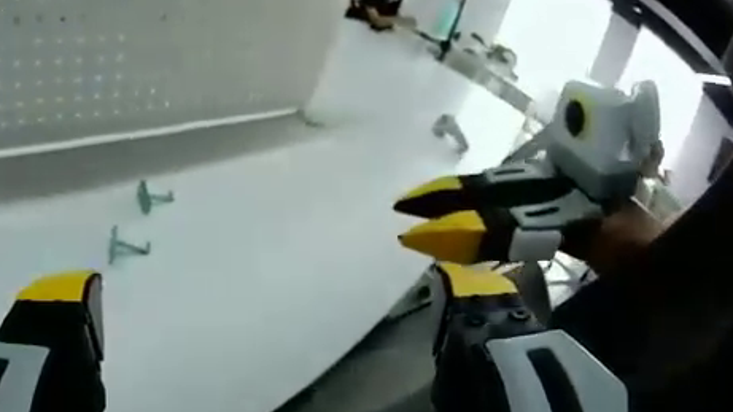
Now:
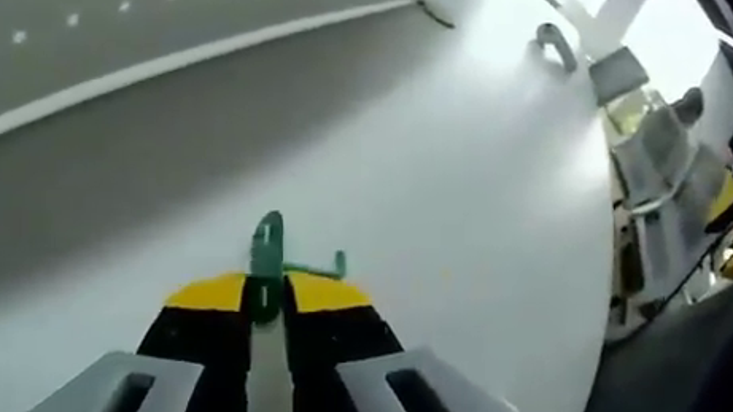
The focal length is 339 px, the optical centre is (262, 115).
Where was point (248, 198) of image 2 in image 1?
[150, 182]
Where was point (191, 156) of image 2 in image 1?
[134, 167]
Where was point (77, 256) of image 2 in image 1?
[87, 187]
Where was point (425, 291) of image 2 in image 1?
[215, 227]
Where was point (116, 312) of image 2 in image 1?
[96, 203]
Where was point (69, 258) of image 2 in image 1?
[84, 187]
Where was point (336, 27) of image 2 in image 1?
[221, 127]
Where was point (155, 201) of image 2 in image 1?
[117, 177]
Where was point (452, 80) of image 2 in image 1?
[290, 155]
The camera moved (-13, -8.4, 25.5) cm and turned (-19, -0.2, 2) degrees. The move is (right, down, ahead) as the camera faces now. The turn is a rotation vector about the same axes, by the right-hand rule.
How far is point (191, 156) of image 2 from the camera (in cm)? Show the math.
In image 1: (134, 167)
Lens distortion: too large to triangulate
Depth by eye ≈ 15.9 cm
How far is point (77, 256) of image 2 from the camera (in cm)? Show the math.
In image 1: (87, 187)
Lens distortion: too large to triangulate
Depth by eye ≈ 11.2 cm
